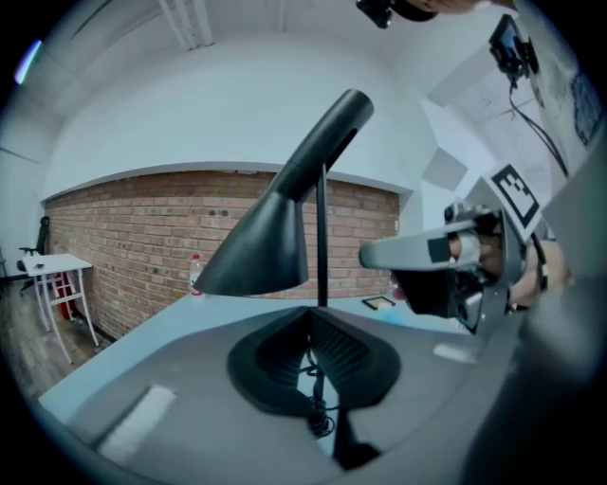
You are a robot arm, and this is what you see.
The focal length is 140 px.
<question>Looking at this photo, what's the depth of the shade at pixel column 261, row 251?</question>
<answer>12.6 centimetres</answer>
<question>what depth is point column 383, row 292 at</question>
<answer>83.9 centimetres</answer>
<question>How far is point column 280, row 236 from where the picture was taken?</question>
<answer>12.7 centimetres</answer>
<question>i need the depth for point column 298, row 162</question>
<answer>13.3 centimetres</answer>
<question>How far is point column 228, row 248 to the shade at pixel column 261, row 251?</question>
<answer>3.7 centimetres</answer>
